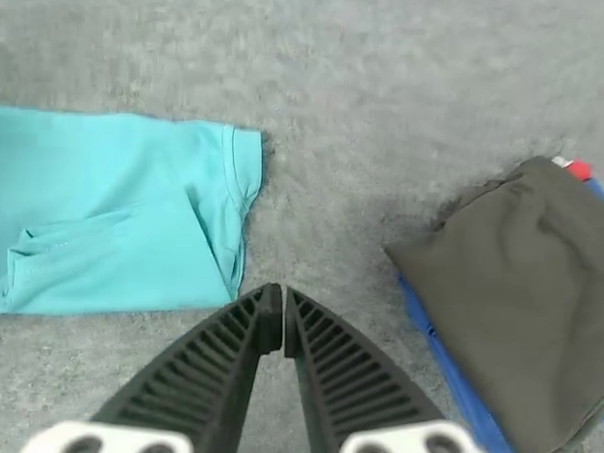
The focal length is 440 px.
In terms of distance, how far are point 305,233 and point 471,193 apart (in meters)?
0.123

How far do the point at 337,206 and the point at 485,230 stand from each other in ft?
0.352

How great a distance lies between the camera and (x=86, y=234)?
0.289 meters

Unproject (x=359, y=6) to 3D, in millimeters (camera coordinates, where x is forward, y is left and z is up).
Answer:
(388, -51, 194)

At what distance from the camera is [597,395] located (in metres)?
0.252

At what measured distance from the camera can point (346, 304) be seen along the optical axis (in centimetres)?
32.0

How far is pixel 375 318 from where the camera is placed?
321 mm

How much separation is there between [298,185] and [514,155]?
0.191 m

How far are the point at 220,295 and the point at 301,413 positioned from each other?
0.315 ft

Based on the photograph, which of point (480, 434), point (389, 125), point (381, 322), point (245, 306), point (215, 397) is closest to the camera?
point (215, 397)

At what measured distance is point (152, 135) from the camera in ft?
1.022

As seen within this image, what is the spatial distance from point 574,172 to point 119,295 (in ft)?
1.077

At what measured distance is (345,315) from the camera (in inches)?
12.50

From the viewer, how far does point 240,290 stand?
0.312m

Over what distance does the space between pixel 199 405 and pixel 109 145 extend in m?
0.269

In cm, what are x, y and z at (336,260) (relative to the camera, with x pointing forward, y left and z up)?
(32.7, -2.6, -2.5)

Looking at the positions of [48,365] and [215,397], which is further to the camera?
[48,365]

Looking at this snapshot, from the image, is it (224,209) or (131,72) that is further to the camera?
(131,72)

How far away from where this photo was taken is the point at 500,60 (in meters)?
0.396

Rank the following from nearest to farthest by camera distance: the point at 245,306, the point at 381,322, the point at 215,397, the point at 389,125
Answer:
the point at 215,397 < the point at 245,306 < the point at 381,322 < the point at 389,125

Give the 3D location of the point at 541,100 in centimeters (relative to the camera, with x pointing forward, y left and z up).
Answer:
(39.2, -21.5, 11.3)

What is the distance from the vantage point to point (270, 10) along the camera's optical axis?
14.69 inches
